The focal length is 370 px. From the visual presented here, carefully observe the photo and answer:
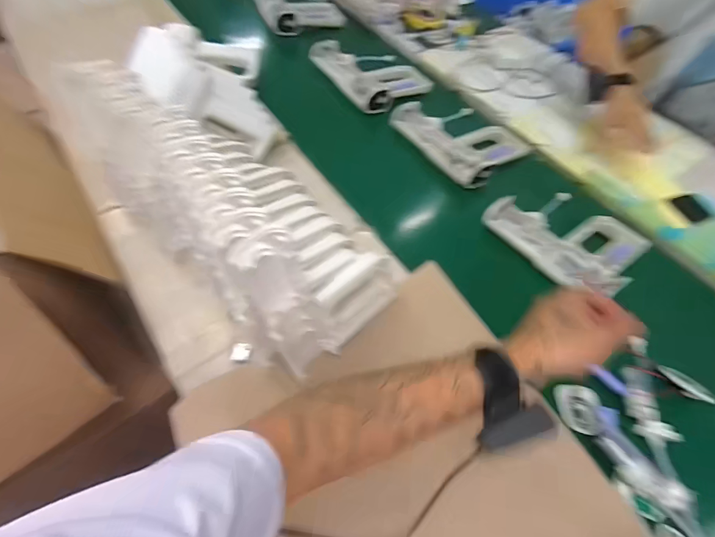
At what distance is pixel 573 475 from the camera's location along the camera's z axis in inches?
17.06

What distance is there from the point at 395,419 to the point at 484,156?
1.815ft

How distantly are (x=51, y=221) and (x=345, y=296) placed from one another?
2.500 ft

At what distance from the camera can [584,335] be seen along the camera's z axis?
13.81 inches

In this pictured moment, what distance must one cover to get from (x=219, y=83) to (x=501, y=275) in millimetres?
566

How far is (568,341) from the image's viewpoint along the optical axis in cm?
34.6

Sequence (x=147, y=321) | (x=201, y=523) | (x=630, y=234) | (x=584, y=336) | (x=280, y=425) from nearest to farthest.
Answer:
1. (x=201, y=523)
2. (x=280, y=425)
3. (x=584, y=336)
4. (x=147, y=321)
5. (x=630, y=234)

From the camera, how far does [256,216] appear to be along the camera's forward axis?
372 millimetres

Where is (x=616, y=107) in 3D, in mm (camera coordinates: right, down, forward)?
(502, -313, 721)

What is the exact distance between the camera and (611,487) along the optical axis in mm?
423

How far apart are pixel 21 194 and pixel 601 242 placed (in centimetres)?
109.2

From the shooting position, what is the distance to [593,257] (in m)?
0.594

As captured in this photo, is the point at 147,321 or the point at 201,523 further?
the point at 147,321

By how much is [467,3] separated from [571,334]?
101.1cm

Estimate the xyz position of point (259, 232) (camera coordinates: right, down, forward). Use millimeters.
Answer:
(-96, -36, 364)

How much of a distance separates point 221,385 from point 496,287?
1.446ft

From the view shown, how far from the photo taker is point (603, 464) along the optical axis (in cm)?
43.9

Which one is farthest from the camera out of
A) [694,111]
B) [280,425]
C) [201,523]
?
[694,111]

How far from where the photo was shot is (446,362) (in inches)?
13.66

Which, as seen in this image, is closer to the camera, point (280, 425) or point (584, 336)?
point (280, 425)

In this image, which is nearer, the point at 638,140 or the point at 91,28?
the point at 638,140

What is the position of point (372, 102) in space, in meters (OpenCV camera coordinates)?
(0.030, -0.331, 0.742)

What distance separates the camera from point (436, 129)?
2.317ft
